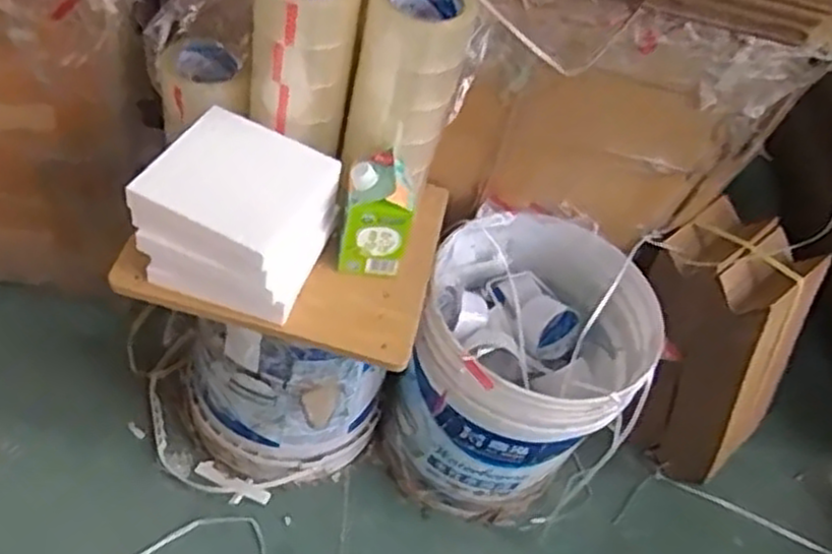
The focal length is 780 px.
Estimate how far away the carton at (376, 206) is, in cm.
88.8
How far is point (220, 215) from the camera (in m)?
0.794
